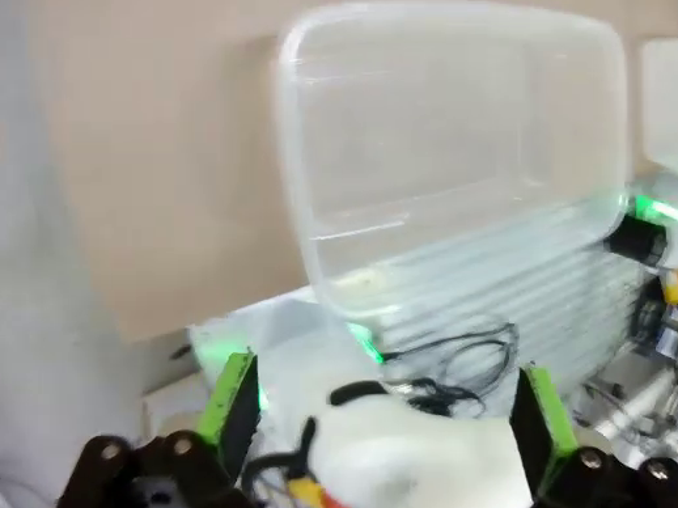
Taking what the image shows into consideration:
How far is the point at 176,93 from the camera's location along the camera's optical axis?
33.3 cm

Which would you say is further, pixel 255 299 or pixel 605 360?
pixel 605 360

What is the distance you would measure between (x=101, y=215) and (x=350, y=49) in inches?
9.59

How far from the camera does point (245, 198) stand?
380mm

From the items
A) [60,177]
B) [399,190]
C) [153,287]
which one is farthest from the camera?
[399,190]

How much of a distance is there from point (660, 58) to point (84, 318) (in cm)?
139.0

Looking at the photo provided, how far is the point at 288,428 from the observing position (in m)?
0.453

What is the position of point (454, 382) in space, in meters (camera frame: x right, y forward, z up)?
(0.188, 0.738, -0.211)

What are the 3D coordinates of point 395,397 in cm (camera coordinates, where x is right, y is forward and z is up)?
(5.3, 43.2, -13.5)

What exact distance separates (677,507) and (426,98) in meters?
0.399

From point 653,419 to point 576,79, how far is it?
0.851m

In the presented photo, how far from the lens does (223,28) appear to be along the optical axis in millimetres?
330

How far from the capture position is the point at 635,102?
53.7cm

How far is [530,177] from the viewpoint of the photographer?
1.616 ft

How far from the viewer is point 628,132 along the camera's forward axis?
1.787ft

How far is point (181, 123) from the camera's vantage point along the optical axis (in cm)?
34.2

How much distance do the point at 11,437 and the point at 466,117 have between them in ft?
5.118

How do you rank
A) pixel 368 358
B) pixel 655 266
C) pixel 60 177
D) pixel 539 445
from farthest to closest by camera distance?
pixel 655 266
pixel 368 358
pixel 60 177
pixel 539 445

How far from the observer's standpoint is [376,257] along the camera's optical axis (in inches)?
17.54

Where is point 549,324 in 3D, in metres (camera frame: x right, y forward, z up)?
(0.382, 0.800, -0.128)

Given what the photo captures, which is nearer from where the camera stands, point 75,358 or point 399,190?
point 399,190

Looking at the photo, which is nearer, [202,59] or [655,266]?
[202,59]

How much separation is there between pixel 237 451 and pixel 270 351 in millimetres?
425
